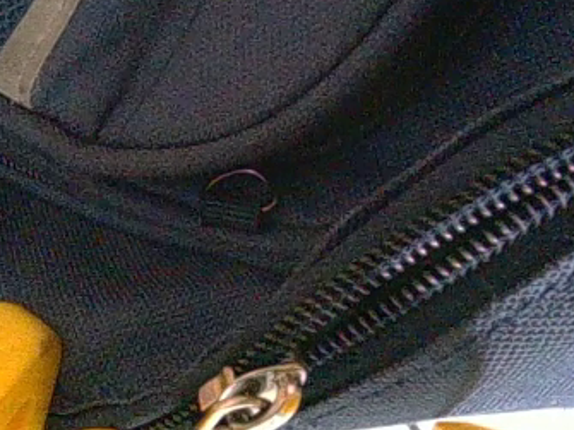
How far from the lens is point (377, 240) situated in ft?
0.250

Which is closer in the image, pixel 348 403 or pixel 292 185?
pixel 348 403

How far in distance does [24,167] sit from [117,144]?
0.023 meters

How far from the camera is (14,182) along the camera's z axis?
12.4 cm

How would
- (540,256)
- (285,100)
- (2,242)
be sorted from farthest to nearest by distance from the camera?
(2,242)
(285,100)
(540,256)

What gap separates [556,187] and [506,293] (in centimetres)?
1.3

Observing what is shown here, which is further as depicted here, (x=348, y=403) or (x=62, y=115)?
(x=62, y=115)

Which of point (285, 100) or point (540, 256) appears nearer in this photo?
point (540, 256)

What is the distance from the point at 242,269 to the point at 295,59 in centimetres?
3.4

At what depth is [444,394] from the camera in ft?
0.293

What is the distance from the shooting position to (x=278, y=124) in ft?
0.327

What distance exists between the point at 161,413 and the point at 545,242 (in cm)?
5.4

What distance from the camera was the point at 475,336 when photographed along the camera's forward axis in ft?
0.262

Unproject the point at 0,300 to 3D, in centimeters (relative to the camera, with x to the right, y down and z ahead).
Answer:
(-4.9, 1.5, 11.3)

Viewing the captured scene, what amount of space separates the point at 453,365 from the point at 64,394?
0.060m

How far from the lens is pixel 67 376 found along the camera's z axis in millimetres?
105

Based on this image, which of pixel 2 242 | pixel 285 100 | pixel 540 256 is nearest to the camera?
pixel 540 256

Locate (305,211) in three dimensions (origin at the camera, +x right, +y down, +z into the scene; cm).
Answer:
(0.3, -0.1, 10.7)

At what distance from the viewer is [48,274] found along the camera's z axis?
11.4 cm

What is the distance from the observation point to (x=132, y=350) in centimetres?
10.4

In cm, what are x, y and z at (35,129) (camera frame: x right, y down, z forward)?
(-4.2, -1.4, 11.1)

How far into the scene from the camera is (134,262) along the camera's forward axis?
11.2 centimetres
